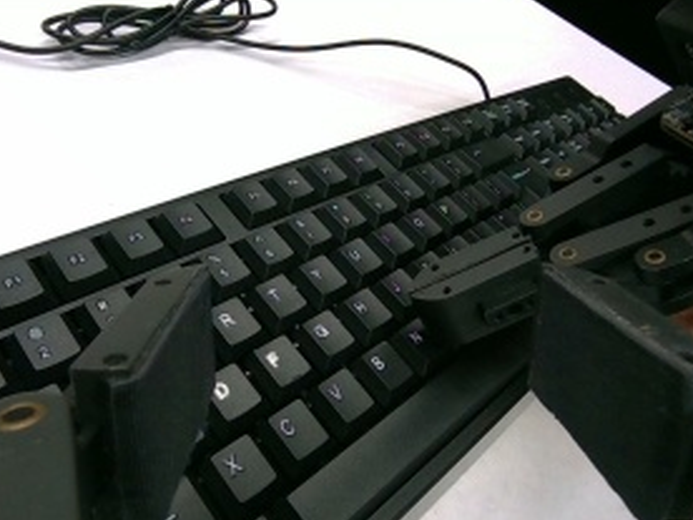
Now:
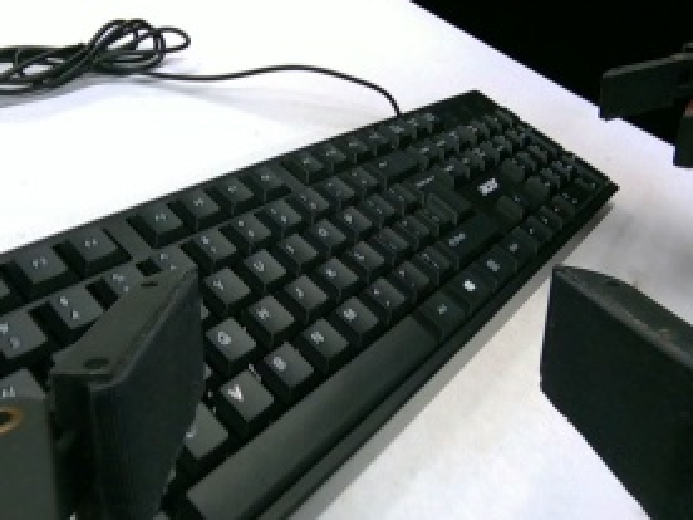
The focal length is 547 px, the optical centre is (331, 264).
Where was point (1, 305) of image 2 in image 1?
[99, 279]
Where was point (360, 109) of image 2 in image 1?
[447, 90]
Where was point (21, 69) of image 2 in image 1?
[109, 29]
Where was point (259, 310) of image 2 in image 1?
[356, 303]
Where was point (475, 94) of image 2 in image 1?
[569, 80]
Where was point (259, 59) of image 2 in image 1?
[343, 30]
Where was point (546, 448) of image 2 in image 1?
hidden
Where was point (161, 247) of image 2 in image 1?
[255, 228]
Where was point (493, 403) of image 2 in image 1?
hidden
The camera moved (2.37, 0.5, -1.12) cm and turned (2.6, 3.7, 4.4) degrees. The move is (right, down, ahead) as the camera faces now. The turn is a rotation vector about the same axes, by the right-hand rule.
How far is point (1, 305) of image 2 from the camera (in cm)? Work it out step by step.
Match in image 1: (99, 279)
Lens distortion: small
Without the rotation = (99, 279) rotated by (-2.6, -3.7, -4.4) degrees = (58, 324)
Disparity in x = 58 - 1 = 57 px
Pixels from centre = 58 - 331 = -273 px
Depth = (focal length * move right - pixels from centre * move ahead) / disparity = (547 * 2.37 - (-273) * (-1.12)) / 57 = (1296.39 - 305.76) / 57 = 990.63 / 57 = 17.4 cm
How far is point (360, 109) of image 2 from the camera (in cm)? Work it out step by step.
Match in image 1: (447, 90)
Lens distortion: small
Without the rotation = (447, 90) rotated by (-2.6, -3.7, -4.4) degrees = (397, 112)
Disparity in x = 397 - 360 = 37 px
Pixels from centre = 397 - 331 = 66 px
Depth = (focal length * move right - pixels from centre * move ahead) / disparity = (547 * 2.37 - 66 * (-1.12)) / 37 = (1296.39 - (-73.92)) / 37 = 1370.31 / 37 = 37.0 cm
